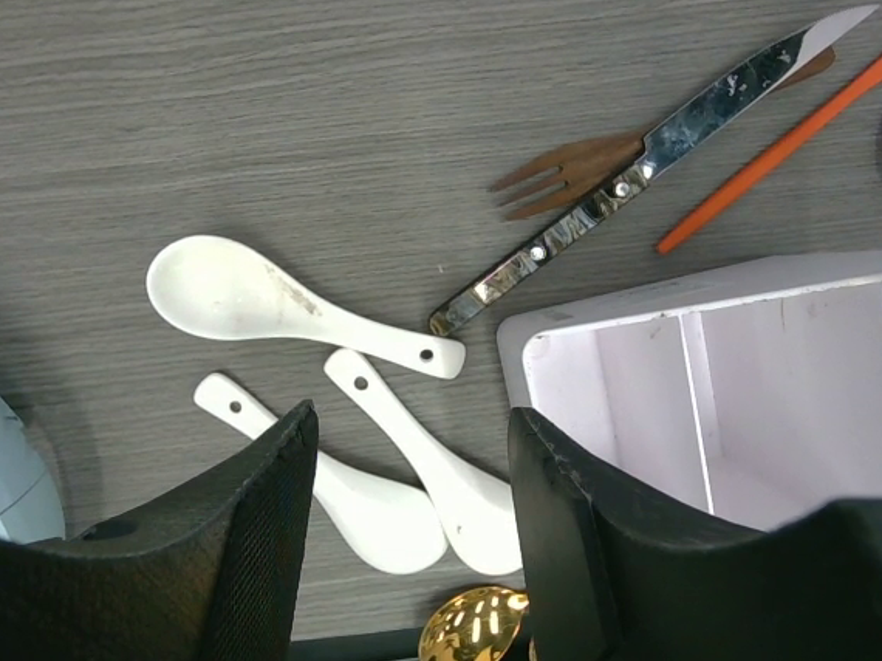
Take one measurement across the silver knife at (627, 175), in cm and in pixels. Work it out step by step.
Actual size ~ 22.3 cm
Opposite edges: (430, 329), (838, 12)
Size in pixels = sqrt((838 - 430)**2 + (329 - 12)**2) = 517 px
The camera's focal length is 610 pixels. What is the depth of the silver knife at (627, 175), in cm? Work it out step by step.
Distance from the camera = focal length * actual size / size in pixels = 610 * 22.3 / 517 = 26.3 cm
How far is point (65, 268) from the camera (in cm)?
26.6
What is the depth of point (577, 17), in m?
0.263
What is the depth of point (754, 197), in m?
0.278
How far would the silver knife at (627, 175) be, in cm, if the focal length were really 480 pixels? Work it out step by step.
Distance from the camera = focal length * actual size / size in pixels = 480 * 22.3 / 517 = 20.7 cm
